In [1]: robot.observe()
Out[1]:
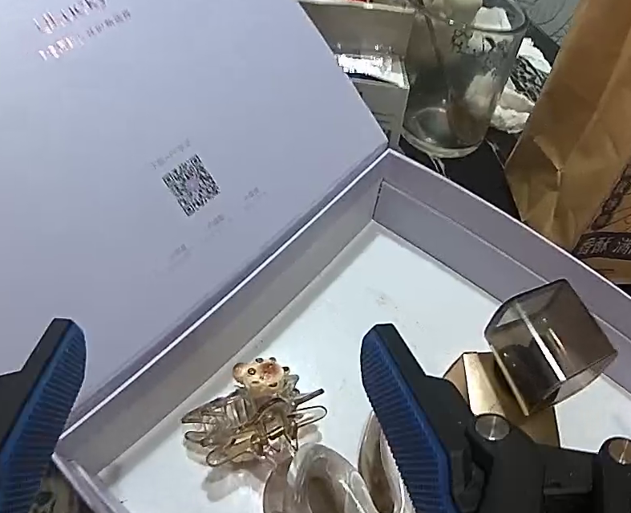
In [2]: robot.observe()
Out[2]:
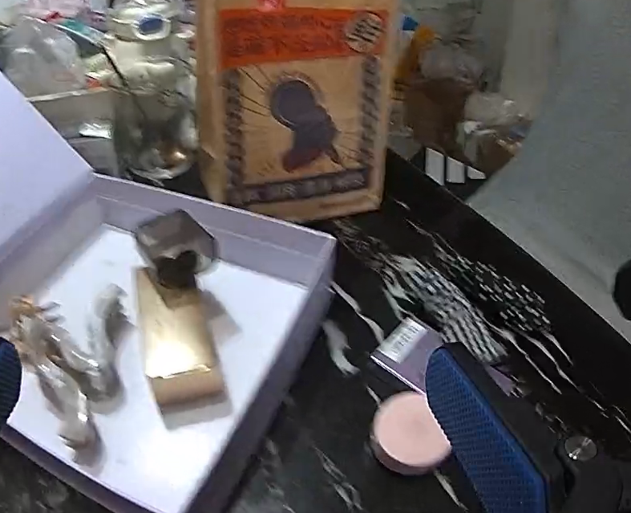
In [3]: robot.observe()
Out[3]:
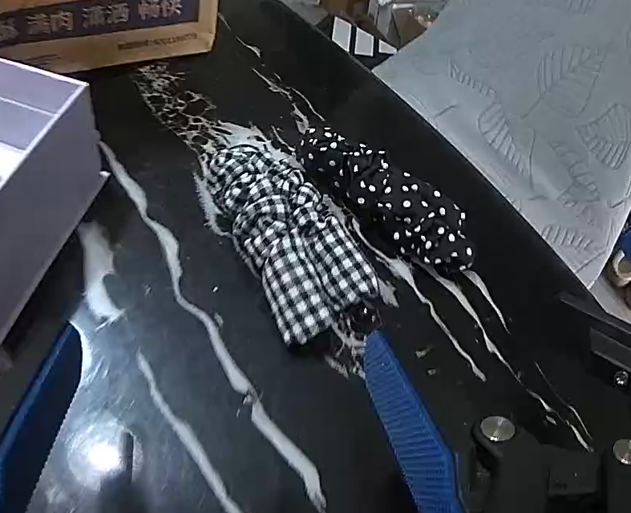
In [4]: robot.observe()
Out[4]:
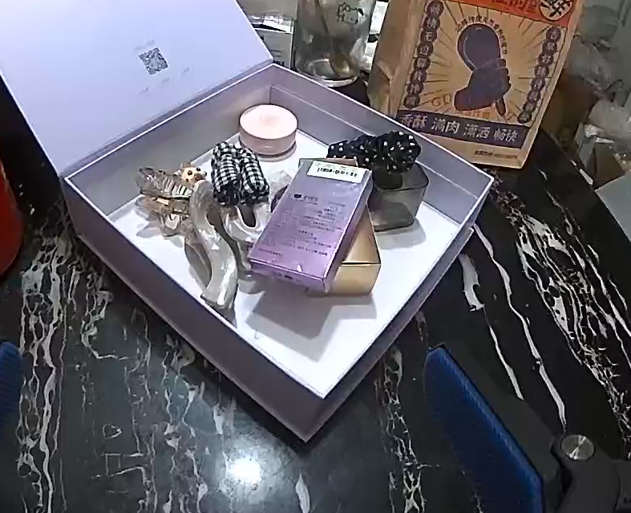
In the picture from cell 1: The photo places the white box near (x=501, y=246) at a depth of twenty-five centimetres.
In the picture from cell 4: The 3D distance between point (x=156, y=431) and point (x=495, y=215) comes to thirty-two centimetres.
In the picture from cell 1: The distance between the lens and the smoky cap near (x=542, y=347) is eighteen centimetres.
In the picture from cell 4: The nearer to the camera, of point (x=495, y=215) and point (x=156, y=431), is point (x=156, y=431).
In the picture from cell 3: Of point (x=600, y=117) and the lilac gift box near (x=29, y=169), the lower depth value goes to the lilac gift box near (x=29, y=169).
